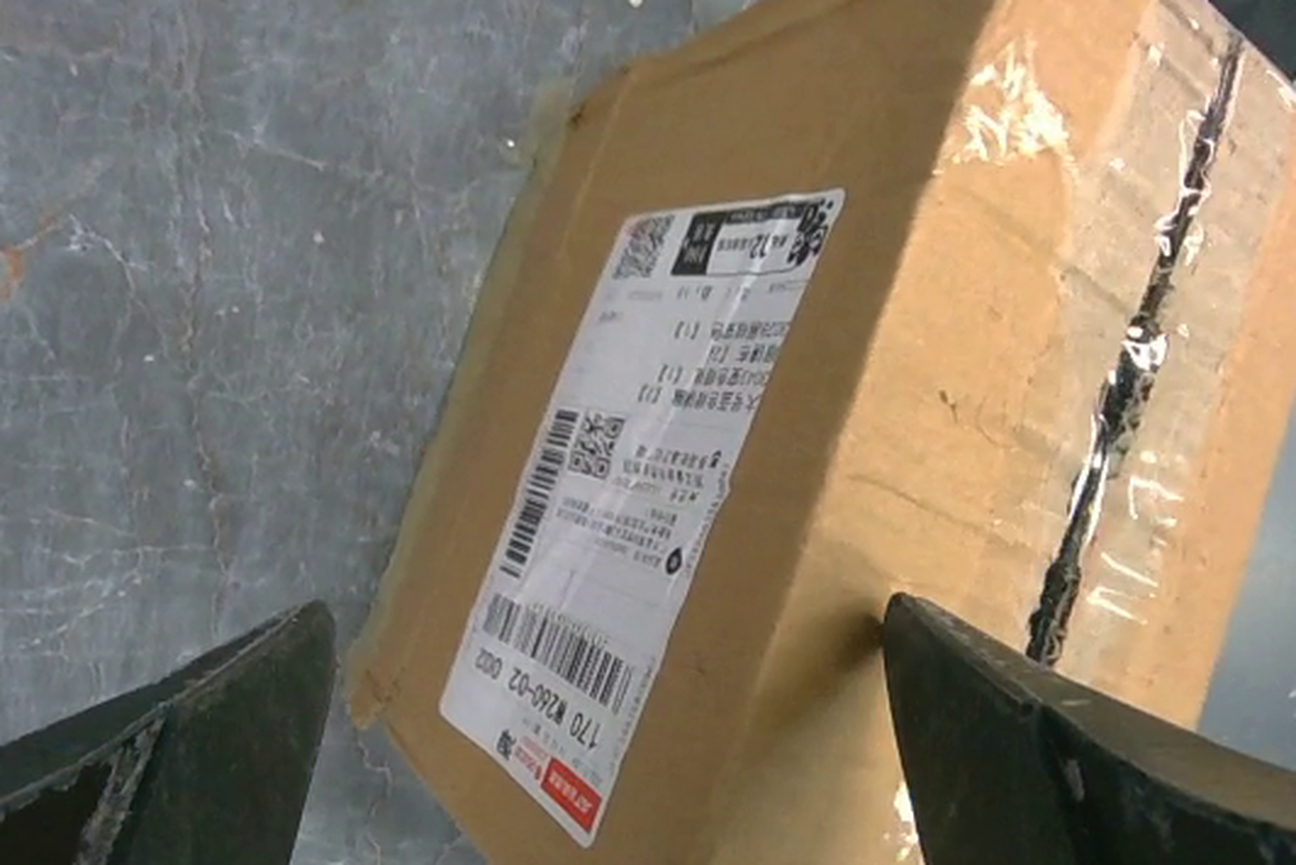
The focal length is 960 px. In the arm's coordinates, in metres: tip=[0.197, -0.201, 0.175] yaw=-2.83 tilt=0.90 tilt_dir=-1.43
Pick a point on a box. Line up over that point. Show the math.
Box: pixel (914, 281)
Where the gripper would land: (558, 592)
Gap right in the picture ≈ 0.047 m
Gap up in the picture ≈ 0.053 m
Picture right, in the arm's axes = (cos(yaw), sin(yaw)) = (cos(-2.83), sin(-2.83)) = (-0.952, -0.307)
Picture up, in the arm's axes = (-sin(yaw), cos(yaw)) = (0.307, -0.952)
Move = gap right · picture right + gap up · picture up = 0.047 · (-0.952, -0.307) + 0.053 · (0.307, -0.952) = (-0.028, -0.065) m
Target = tip + move = (0.197, -0.201) + (-0.028, -0.065) = (0.169, -0.266) m
Length of the move = √((-0.028)² + (-0.065)²) = 0.071 m
Lined up to begin with (within 0.02 m)? 0.071 ≥ 0.02, so no
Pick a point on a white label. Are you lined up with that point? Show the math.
White label: pixel (678, 347)
Where the gripper would land: (558, 592)
Gap right in the picture ≈ 0.024 m
Gap up in the picture ≈ 0.050 m
Picture right, in the arm's axes = (cos(yaw), sin(yaw)) = (cos(-2.83), sin(-2.83)) = (-0.952, -0.307)
Picture up, in the arm's axes = (-sin(yaw), cos(yaw)) = (0.307, -0.952)
Move = gap right · picture right + gap up · picture up = 0.024 · (-0.952, -0.307) + 0.050 · (0.307, -0.952) = (-0.007, -0.055) m
Target = tip + move = (0.197, -0.201) + (-0.007, -0.055) = (0.190, -0.256) m
Length of the move = √((-0.007)² + (-0.055)²) = 0.055 m
Lined up (within 0.02 m)? 0.055 ≥ 0.02, so no
